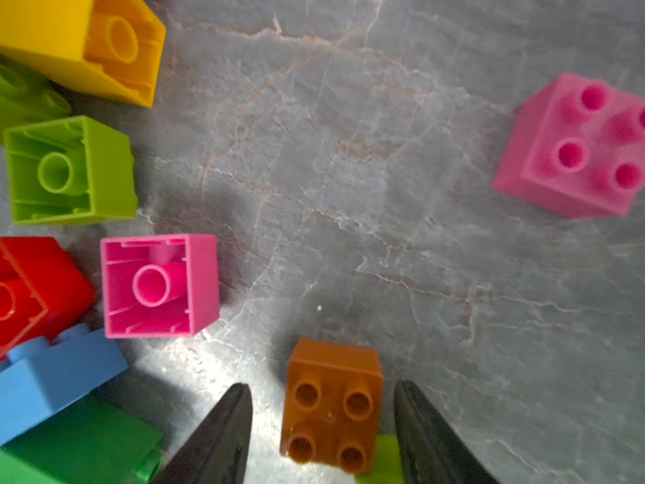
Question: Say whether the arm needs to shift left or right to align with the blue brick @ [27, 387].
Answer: Left.

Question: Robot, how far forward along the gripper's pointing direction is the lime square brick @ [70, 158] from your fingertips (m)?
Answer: 0.033 m.

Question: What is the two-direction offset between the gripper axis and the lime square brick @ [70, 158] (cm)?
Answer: Left: 8.9 cm and up: 7.0 cm.

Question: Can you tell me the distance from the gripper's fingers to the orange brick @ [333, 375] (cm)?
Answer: 1.3 cm.

